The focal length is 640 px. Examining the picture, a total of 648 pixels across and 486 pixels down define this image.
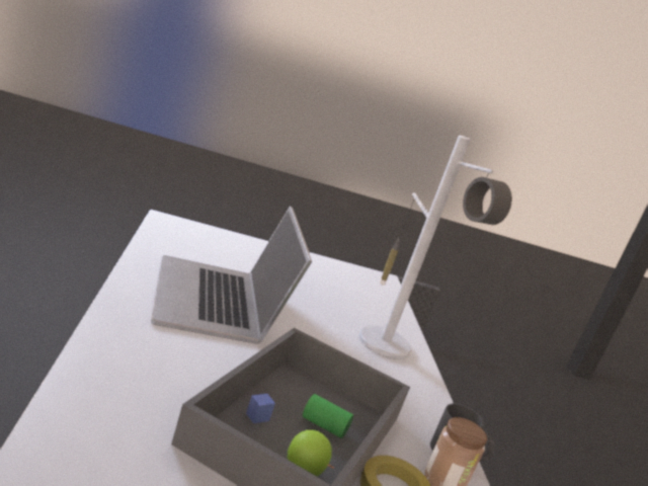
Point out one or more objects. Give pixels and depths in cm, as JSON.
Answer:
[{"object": "laptop", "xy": [233, 291], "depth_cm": 150.4}, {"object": "block", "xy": [260, 408], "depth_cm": 106.6}, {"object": "jar", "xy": [456, 454], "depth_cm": 103.3}, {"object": "cylinder", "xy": [328, 415], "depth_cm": 110.0}]

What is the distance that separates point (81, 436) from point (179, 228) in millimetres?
938

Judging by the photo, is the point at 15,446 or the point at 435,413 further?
the point at 435,413

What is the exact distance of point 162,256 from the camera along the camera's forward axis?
61.52 inches

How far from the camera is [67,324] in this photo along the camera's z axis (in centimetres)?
237.0

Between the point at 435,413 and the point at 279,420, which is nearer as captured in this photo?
the point at 279,420

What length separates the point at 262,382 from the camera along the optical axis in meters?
1.200

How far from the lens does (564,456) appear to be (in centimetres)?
260.4

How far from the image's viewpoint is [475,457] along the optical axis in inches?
40.69

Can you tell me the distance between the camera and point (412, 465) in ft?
3.505

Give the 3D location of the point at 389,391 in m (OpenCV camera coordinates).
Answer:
(0.125, 0.284, 1.216)

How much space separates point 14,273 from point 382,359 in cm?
181.2

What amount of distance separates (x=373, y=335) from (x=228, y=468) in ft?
2.109

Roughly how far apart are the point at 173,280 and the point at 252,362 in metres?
0.425

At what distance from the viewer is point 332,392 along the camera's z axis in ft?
4.078

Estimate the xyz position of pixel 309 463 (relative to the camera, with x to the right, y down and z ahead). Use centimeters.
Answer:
(-2.2, 33.0, 95.2)

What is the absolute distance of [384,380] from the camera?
1216 millimetres

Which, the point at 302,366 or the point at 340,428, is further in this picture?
the point at 302,366
